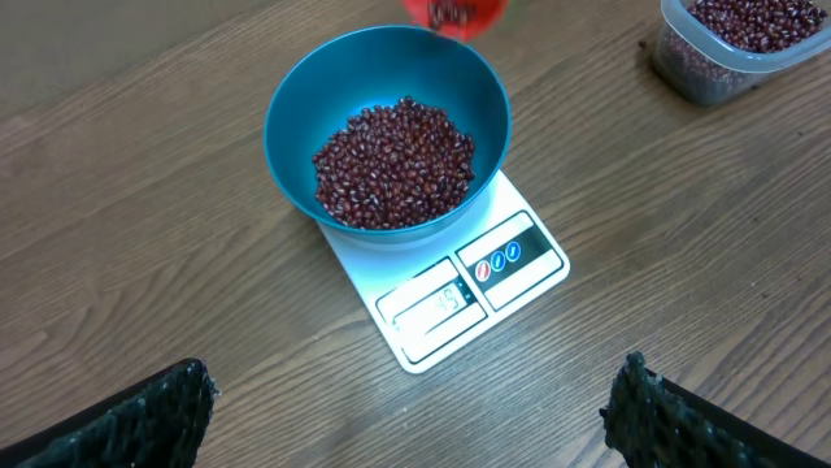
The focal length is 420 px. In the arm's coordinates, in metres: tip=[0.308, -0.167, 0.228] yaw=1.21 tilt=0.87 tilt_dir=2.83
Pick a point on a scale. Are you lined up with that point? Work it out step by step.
Scale: at (526, 274)
Where the gripper would land if lowered straight down: (433, 410)
Error right in the picture ≈ 0.072 m
Error up in the picture ≈ 0.097 m
Picture right, in the arm's axes = (cos(yaw), sin(yaw)) = (cos(1.21), sin(1.21)) = (0.353, 0.936)
Picture up, in the arm's axes = (-sin(yaw), cos(yaw)) = (-0.936, 0.353)
Move = error right · picture right + error up · picture up = 0.072 · (0.353, 0.936) + 0.097 · (-0.936, 0.353) = (-0.065, 0.102) m
Goal = tip + move = (0.308, -0.167) + (-0.065, 0.102) = (0.243, -0.065) m
Distance to move = √((-0.065)² + 0.102²) = 0.121 m
Lined up (within 0.02 m)? 0.121 ≥ 0.02, so no
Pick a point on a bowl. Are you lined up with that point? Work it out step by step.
Bowl: at (296, 109)
Where the gripper would land if lowered straight down: (433, 410)
Error right in the picture ≈ -0.099 m
Error up in the picture ≈ 0.203 m
Picture right, in the arm's axes = (cos(yaw), sin(yaw)) = (cos(1.21), sin(1.21)) = (0.353, 0.936)
Picture up, in the arm's axes = (-sin(yaw), cos(yaw)) = (-0.936, 0.353)
Move = error right · picture right + error up · picture up = -0.099 · (0.353, 0.936) + 0.203 · (-0.936, 0.353) = (-0.225, -0.021) m
Goal = tip + move = (0.308, -0.167) + (-0.225, -0.021) = (0.083, -0.188) m
Distance to move = √((-0.225)² + (-0.021)²) = 0.226 m
Lined up (within 0.02 m)? 0.226 ≥ 0.02, so no
